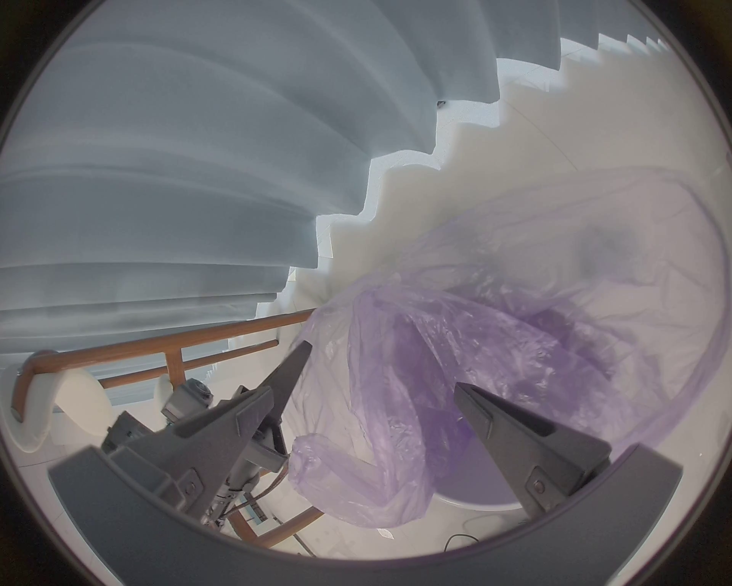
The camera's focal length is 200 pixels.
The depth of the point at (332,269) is 53 cm.
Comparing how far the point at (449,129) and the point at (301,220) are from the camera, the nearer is the point at (449,129).
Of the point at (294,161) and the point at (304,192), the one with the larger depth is the point at (304,192).
